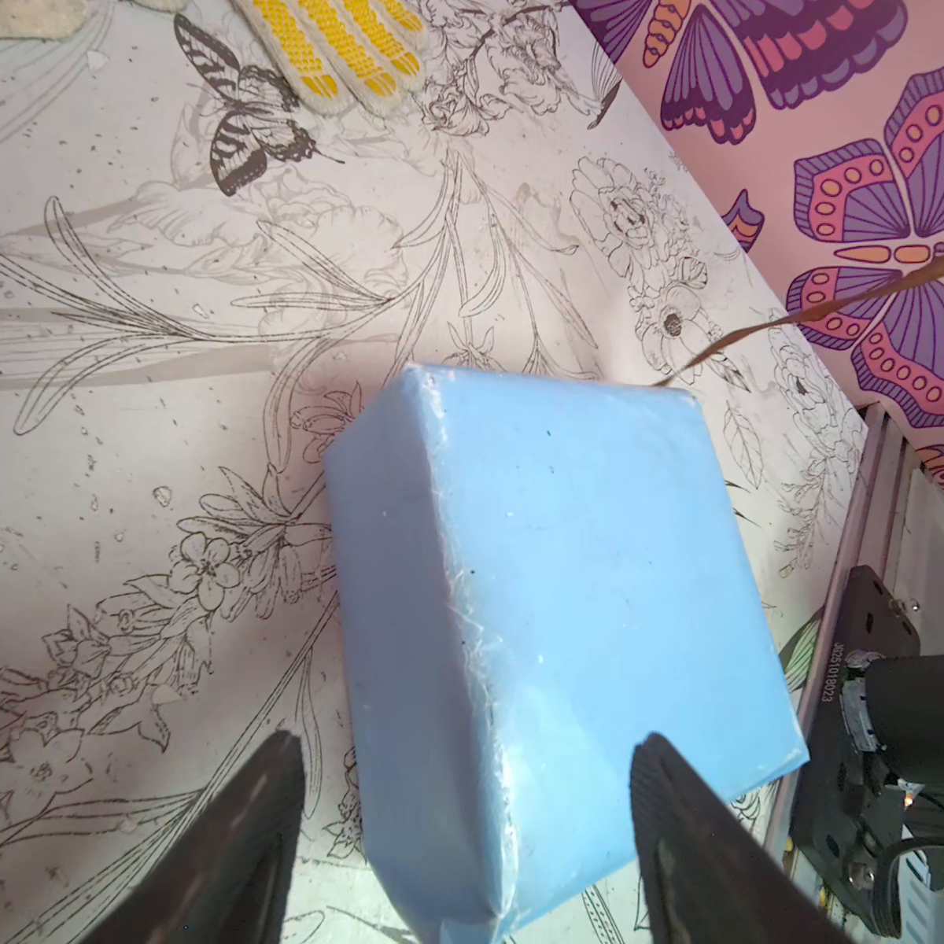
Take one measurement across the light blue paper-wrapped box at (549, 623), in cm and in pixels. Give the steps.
Actual span ≈ 14.7 cm
Edges: (349, 685), (748, 563)
Span in the image = √((748 - 349)² + (685 - 563)²) = 417 px
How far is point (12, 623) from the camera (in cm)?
14.6
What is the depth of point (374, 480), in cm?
16.3
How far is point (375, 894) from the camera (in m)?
0.168
